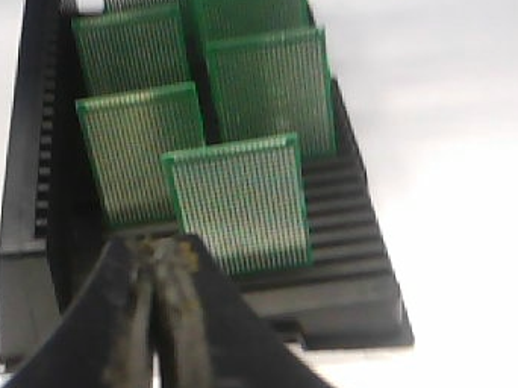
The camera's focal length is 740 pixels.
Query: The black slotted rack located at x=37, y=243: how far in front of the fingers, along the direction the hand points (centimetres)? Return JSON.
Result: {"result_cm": 16.1}
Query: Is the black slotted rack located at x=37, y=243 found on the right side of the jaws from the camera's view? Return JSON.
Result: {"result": false}
